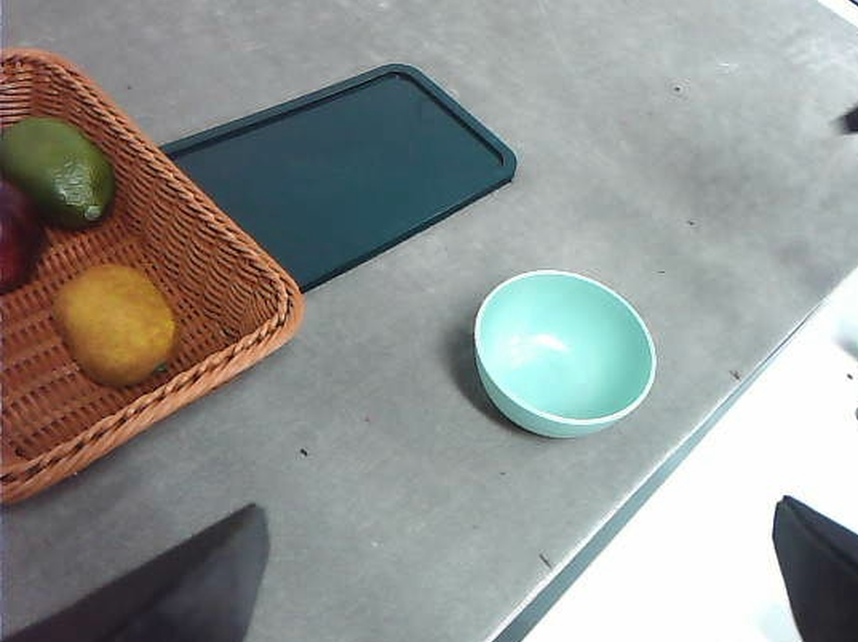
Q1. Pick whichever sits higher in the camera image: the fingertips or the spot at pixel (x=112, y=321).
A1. The spot at pixel (x=112, y=321).

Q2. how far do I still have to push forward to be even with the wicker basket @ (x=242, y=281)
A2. 12 in.

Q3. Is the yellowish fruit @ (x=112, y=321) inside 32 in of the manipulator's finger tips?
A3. Yes.

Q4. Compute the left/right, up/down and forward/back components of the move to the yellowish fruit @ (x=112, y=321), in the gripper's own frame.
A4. Left: 9 in, down: 2 in, forward: 11 in.

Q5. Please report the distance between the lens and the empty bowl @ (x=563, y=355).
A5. 20 in.

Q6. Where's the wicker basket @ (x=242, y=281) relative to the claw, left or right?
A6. Left.

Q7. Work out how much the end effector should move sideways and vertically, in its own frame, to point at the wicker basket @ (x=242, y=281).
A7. Left: 7 in, down: 2 in.

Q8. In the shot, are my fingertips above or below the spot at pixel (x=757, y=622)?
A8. Above.

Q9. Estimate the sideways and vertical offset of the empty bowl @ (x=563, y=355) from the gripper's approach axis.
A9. Right: 1 in, down: 5 in.

